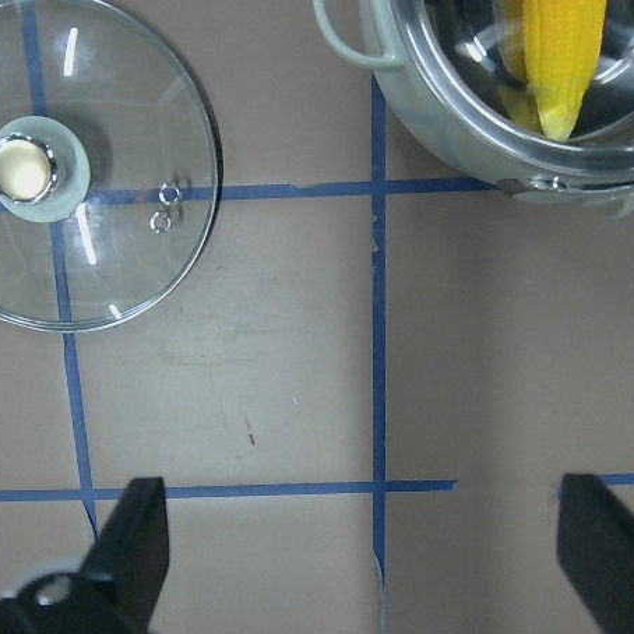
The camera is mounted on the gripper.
lateral gap from the fingertips to the corn at (x=562, y=28):
4.7 inches right
remaining stroke from the jaw tips to the corn at (x=562, y=28):
9.6 inches
